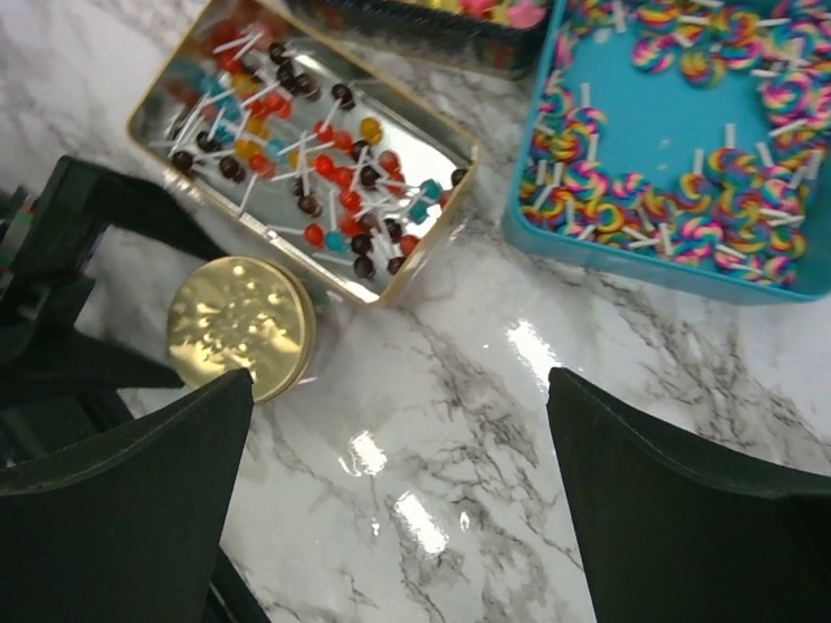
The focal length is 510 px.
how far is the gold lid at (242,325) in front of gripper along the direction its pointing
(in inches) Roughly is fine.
about 4 inches
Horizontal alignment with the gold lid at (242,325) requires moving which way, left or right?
left
